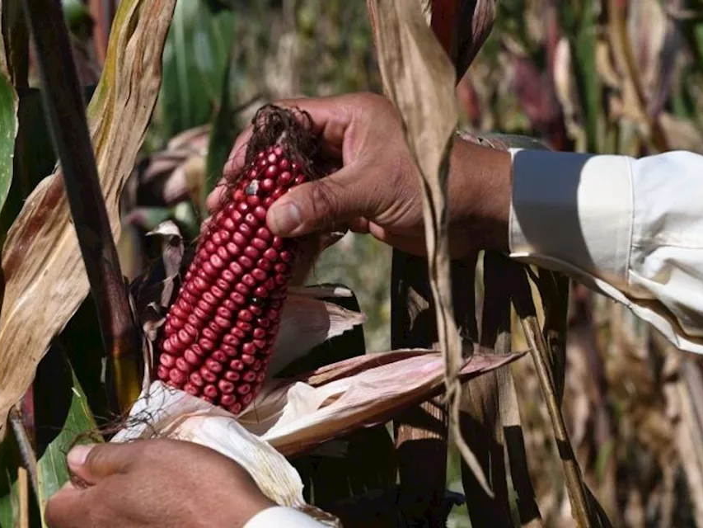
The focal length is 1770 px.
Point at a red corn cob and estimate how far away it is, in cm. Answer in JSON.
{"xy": [237, 272], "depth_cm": 99.4}
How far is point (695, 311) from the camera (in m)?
1.11
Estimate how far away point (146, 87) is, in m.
1.02
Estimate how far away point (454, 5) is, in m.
1.04
